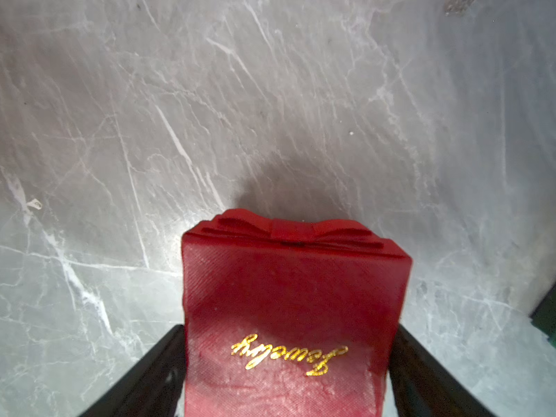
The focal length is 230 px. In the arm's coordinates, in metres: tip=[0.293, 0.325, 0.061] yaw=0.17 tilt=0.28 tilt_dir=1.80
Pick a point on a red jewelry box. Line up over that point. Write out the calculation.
Red jewelry box: pixel (293, 285)
Spot straight below the gripper: (288, 336)
Error right in the image ≈ 0.001 m
Error up in the image ≈ 0.026 m
Image right, in the arm's axes = (cos(yaw), sin(yaw)) = (cos(0.17), sin(0.17)) = (0.986, 0.169)
Image up, in the arm's axes = (-sin(yaw), cos(yaw)) = (-0.169, 0.986)
Move = error right × image right + error up × image up = 0.001 × (0.986, 0.169) + 0.026 × (-0.169, 0.986) = (-0.003, 0.026) m
New position = tip + move = (0.293, 0.325) + (-0.003, 0.026) = (0.290, 0.351) m
Distance to move = √((-0.003)² + 0.026²) = 0.026 m
Lined up before the move (within 0.02 m)? 0.026 ≥ 0.02, so no
